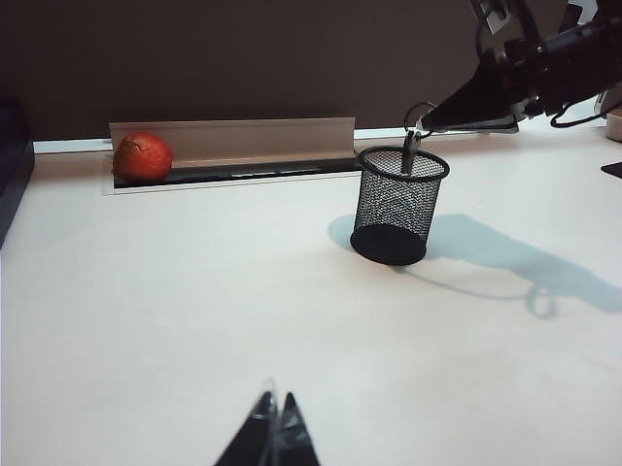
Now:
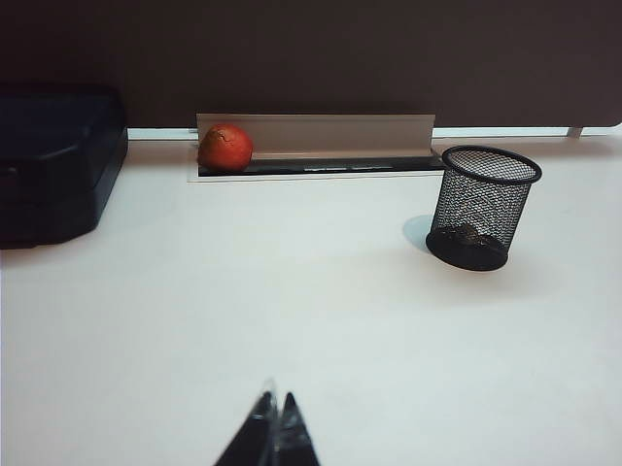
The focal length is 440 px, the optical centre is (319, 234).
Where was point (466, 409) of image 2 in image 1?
[390, 399]
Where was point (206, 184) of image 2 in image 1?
[123, 196]
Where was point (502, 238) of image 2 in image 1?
[419, 232]
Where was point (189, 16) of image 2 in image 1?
[93, 22]
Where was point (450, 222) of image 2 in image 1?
[372, 221]
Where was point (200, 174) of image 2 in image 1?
[116, 186]
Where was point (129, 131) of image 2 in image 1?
[35, 144]
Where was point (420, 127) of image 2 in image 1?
[342, 130]
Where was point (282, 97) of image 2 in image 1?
[201, 103]
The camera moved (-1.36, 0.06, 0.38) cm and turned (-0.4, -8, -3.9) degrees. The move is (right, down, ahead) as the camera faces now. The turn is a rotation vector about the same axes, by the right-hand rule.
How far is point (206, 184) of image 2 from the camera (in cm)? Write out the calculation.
Same point in image 1: (123, 196)
Lens distortion: small
Without the rotation = (123, 196) rotated by (0.4, 8, 3.9) degrees = (196, 184)
Disparity in x = 196 − 206 = -10 px
Pixels from centre = 196 − 319 = -123 px
Depth = (focal length × move right − pixels from centre × move ahead) ÷ disparity = (440 × (-1.36) − (-123) × 0.38) ÷ (-10) = (-598.4 − (-46.74)) ÷ (-10) = -551.66 ÷ (-10) = 55.2 cm
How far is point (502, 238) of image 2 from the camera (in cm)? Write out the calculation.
Same point in image 1: (419, 232)
Lens distortion: small
Without the rotation = (419, 232) rotated by (0.4, 8, 3.9) degrees = (486, 238)
Disparity in x = 486 − 502 = -16 px
Pixels from centre = 486 − 319 = 167 px
Depth = (focal length × move right − pixels from centre × move ahead) ÷ disparity = (440 × (-1.36) − 167 × 0.38) ÷ (-16) = (-598.4 − 63.46) ÷ (-16) = -661.86 ÷ (-16) = 41.4 cm
